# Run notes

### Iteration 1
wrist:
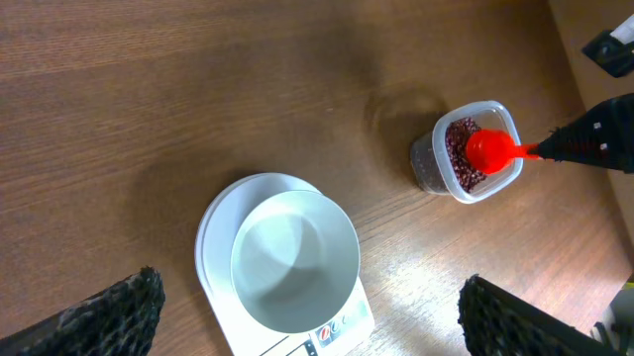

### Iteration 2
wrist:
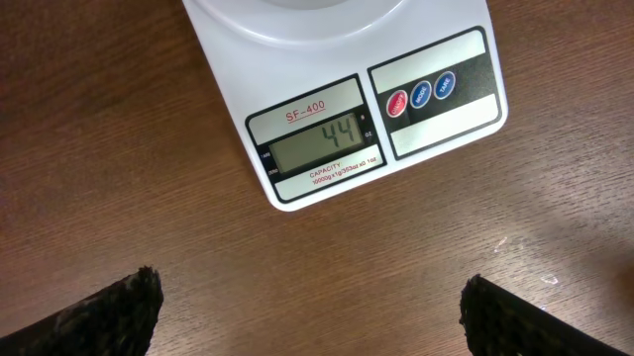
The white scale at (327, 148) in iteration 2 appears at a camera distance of 7 inches.
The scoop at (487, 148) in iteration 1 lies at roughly 16 inches from the camera.
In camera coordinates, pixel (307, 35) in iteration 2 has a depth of 6 inches.
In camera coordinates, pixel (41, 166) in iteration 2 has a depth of 8 inches.
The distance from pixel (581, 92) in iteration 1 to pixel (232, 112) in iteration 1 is 31 inches.
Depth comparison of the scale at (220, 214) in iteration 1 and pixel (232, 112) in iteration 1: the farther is pixel (232, 112) in iteration 1.
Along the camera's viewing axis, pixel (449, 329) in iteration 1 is 18 inches out.
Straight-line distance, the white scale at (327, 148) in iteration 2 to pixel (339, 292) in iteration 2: 4 inches.
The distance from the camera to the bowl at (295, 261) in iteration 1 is 13 inches.
